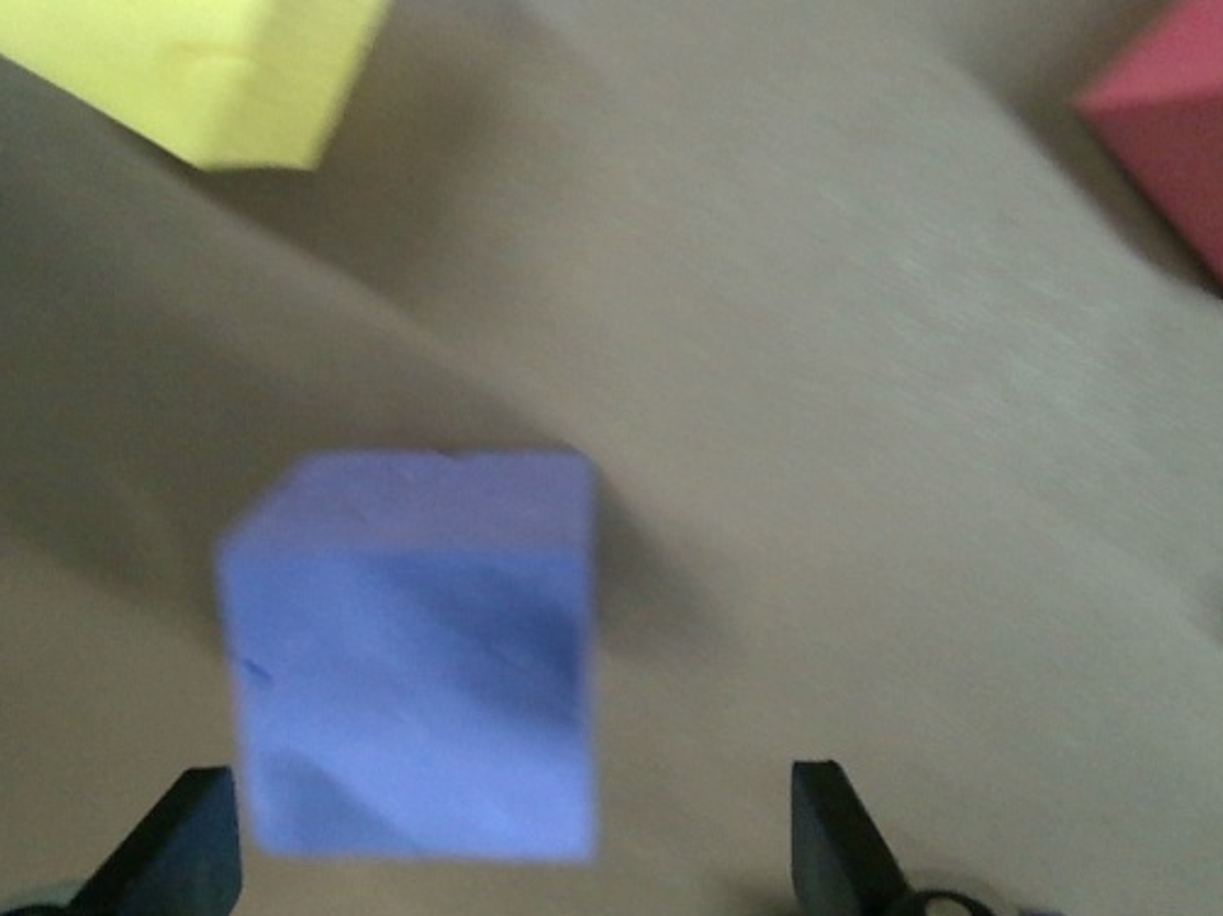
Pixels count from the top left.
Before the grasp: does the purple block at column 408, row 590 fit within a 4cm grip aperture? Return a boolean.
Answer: false
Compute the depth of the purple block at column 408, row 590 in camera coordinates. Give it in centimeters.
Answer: Close to 15.1cm.
